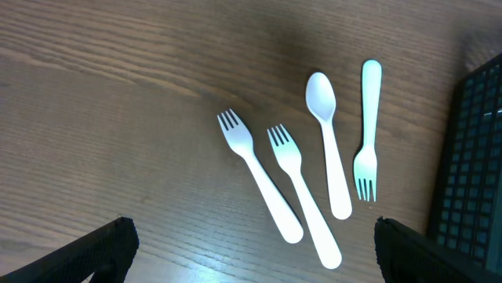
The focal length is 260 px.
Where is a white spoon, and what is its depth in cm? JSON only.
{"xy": [321, 101], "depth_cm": 29.1}
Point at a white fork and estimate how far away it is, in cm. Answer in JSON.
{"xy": [365, 161], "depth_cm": 27.8}
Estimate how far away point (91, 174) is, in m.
0.275
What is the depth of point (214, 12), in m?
0.306
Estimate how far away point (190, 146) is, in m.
0.281
